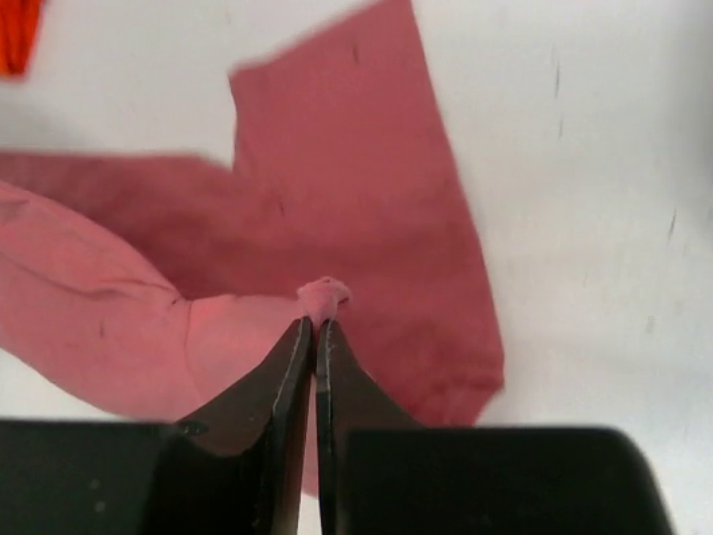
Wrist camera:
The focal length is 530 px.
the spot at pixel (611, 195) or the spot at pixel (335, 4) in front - The spot at pixel (611, 195).
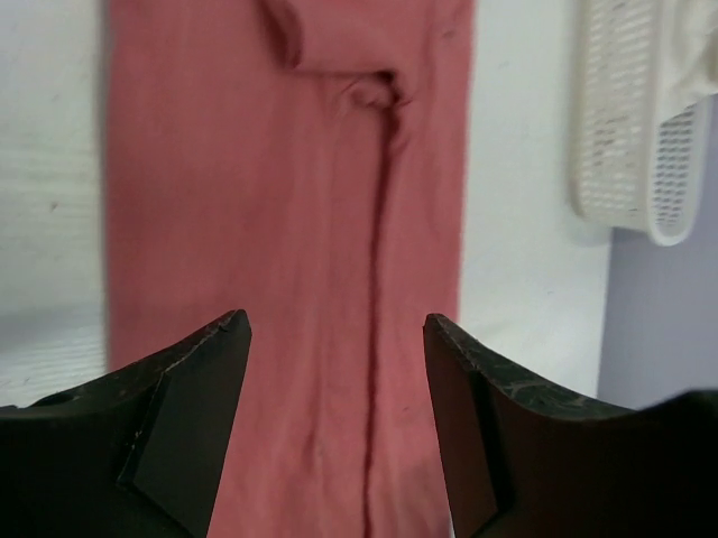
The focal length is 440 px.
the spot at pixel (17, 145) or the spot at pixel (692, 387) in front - The spot at pixel (17, 145).
